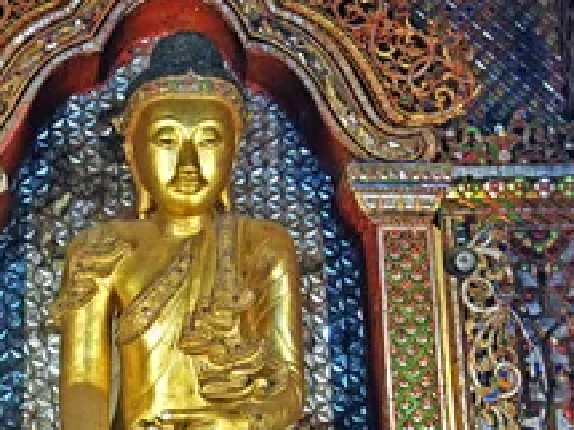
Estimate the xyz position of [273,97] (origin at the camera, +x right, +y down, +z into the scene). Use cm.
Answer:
(-6, -51, 625)

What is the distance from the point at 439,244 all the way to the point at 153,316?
46.0 inches

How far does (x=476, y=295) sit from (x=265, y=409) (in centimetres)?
102

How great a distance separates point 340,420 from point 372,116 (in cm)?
127

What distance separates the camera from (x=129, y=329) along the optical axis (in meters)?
5.49

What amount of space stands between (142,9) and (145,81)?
0.31 m

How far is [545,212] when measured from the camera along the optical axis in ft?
19.4

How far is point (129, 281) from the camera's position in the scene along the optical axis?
219 inches

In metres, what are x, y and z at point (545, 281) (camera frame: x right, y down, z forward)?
(1.06, 0.28, 5.88)

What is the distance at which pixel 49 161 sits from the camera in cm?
626

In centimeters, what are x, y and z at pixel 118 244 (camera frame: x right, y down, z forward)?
(-68, 12, 563)

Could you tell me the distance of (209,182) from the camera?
18.9 ft

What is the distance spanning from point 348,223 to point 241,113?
651 millimetres

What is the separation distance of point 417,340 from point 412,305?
0.46 feet

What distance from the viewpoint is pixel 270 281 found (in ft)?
18.4

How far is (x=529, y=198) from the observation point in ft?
19.3

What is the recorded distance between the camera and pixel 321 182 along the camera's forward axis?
6.30 metres

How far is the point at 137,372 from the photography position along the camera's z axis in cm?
547
